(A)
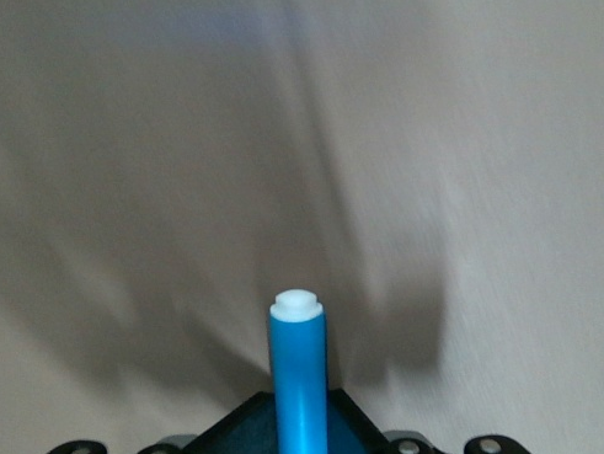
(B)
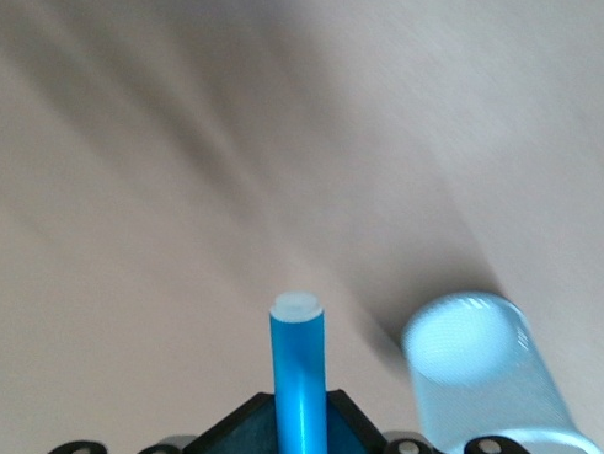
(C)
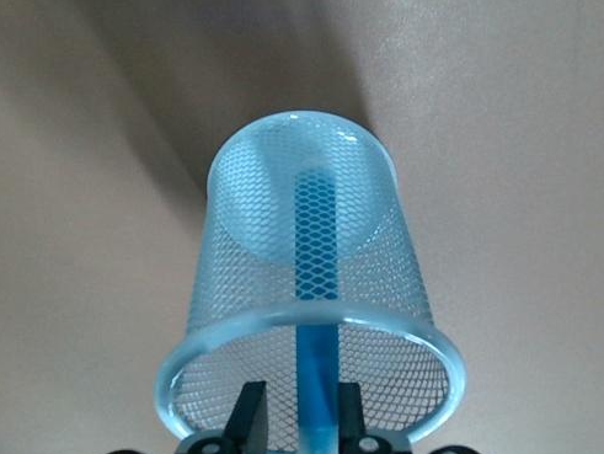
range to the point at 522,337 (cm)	27.7
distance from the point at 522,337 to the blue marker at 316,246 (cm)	20.3
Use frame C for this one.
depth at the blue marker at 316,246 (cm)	13.2
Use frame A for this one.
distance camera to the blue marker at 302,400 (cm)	13.3
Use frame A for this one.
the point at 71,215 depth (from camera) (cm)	13.5
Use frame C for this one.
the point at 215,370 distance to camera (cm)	16.2
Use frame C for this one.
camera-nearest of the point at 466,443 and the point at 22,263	point at 22,263
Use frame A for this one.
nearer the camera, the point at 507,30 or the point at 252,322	point at 507,30
